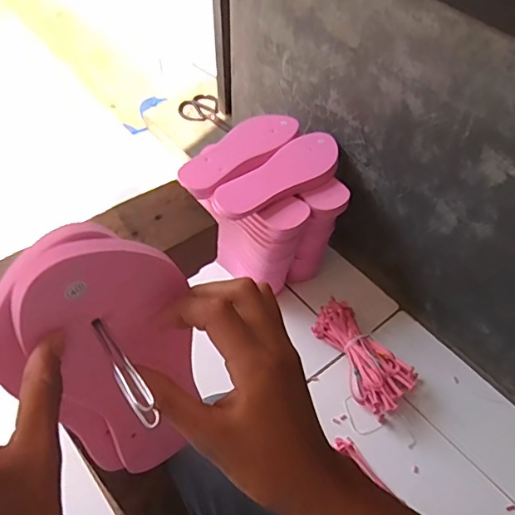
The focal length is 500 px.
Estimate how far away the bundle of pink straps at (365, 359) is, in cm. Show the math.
Edges: (317, 315), (402, 397)
Real span ≈ 20.4 cm
Apparent span = √((402 − 317)² + (397 − 315)²) = 118 px
Depth = focal length × real span ÷ apparent span = 500 × 20.4 ÷ 118 = 86.4 cm
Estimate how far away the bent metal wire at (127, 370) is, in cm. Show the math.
Edges: (92, 322), (157, 426)
Real span ≈ 6.2 cm
Apparent span = √((157 − 92)² + (426 − 322)²) = 123 px
Depth = focal length × real span ÷ apparent span = 500 × 6.2 ÷ 123 = 25.2 cm
